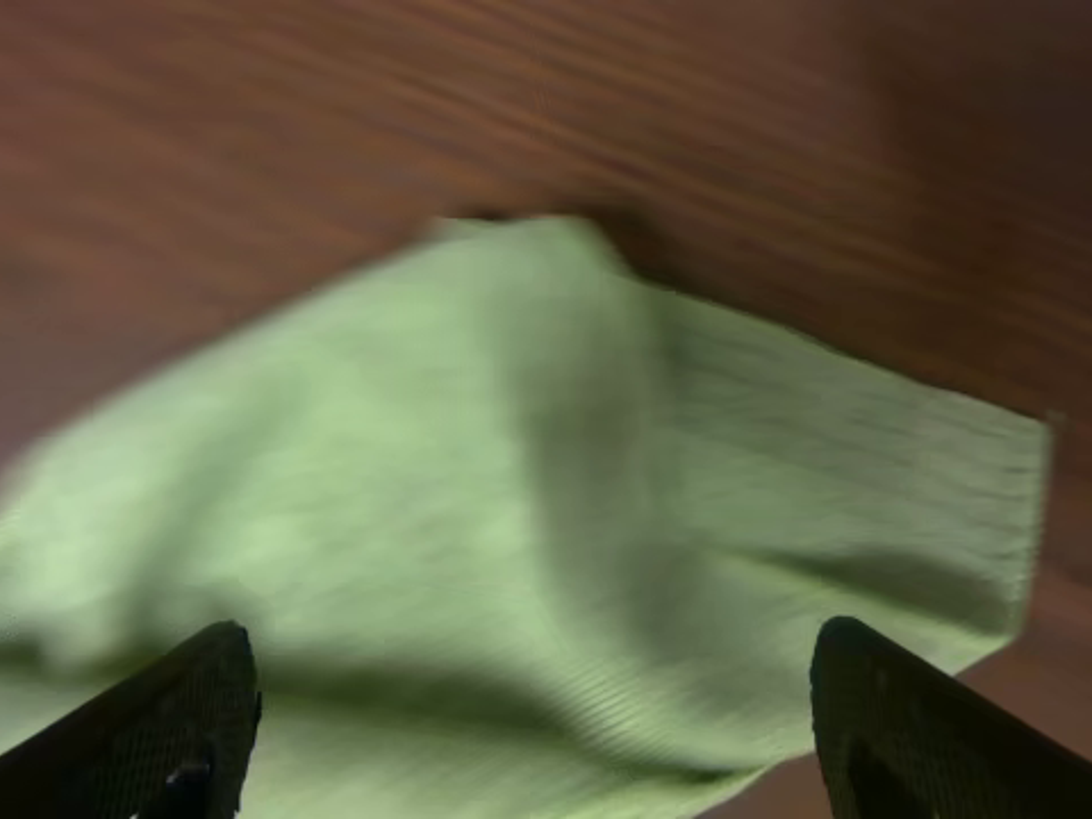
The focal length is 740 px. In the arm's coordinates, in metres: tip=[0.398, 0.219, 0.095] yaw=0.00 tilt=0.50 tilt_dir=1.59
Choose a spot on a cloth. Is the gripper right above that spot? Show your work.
Cloth: pixel (533, 490)
Going straight down, the gripper lands at: (528, 565)
Error right in the image ~ 0.001 m
Error up in the image ~ 0.019 m
Image right, in the arm's axes = (cos(yaw), sin(yaw)) = (cos(0.00), sin(0.00)) = (1.000, 0.000)
Image up, in the arm's axes = (-sin(yaw), cos(yaw)) = (0.000, 1.000)
Move = error right * image right + error up * image up = 0.001 * (1.000, 0.000) + 0.019 * (0.000, 1.000) = (0.001, 0.019) m
New position = tip + move = (0.398, 0.219) + (0.001, 0.019) = (0.399, 0.238) m
Distance to move = sqrt(0.001**2 + 0.019**2) = 0.019 m
Lined up (within 0.02 m)? 0.019 < 0.02, so yes
